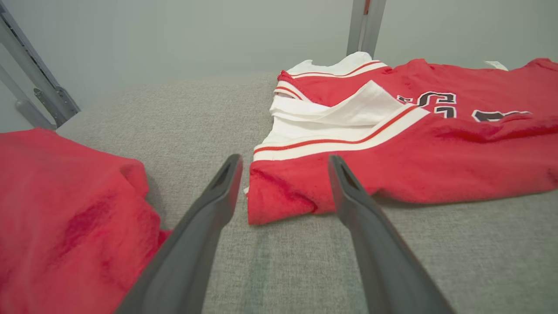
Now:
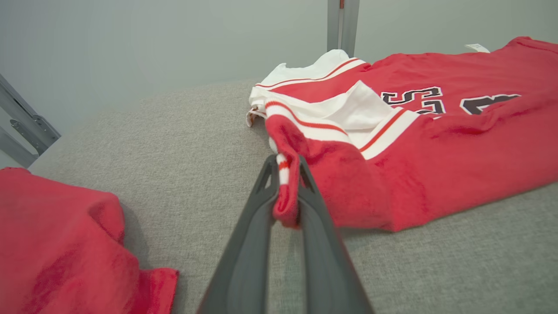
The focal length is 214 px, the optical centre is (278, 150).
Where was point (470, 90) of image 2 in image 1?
[483, 103]
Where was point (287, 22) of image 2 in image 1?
[310, 21]
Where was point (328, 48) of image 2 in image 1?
[348, 49]
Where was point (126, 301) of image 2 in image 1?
[147, 252]
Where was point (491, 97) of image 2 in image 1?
[503, 114]
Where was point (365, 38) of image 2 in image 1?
[386, 45]
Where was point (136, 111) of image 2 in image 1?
[160, 91]
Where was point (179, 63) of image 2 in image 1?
[201, 51]
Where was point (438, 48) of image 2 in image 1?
[458, 63]
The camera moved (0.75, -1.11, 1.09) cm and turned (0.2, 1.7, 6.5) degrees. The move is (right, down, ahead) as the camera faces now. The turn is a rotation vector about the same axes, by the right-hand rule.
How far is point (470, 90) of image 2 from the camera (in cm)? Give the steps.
In image 1: (483, 103)
Lens distortion: too large to triangulate
Estimated depth: about 22.3 cm
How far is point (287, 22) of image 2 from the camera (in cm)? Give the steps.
In image 1: (310, 21)
Lens distortion: small
With the camera's turn undone = (310, 21) rotated by (-0.2, -1.7, -6.5) degrees = (289, 20)
Shift in x = 289 - 287 = 2 px, too small to triangulate
Estimated depth: about 56.0 cm
